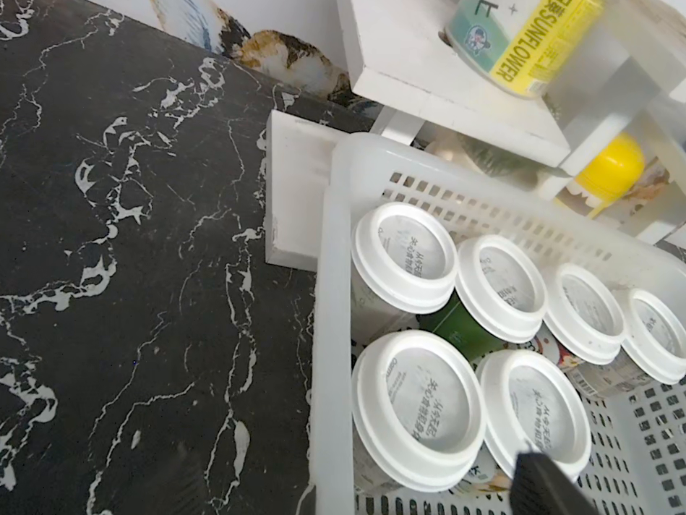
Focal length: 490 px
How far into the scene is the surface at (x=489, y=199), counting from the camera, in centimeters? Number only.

34.5

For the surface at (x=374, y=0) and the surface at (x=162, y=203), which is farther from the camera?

surface at (x=162, y=203)

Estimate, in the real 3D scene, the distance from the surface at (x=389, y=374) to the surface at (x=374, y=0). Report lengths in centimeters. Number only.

21.6

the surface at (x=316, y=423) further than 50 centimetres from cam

No

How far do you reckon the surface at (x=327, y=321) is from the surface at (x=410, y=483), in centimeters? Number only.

7.8

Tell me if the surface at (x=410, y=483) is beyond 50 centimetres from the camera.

No

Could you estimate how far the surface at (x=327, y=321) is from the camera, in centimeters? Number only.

22.1

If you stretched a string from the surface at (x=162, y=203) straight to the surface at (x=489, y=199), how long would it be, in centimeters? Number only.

23.3

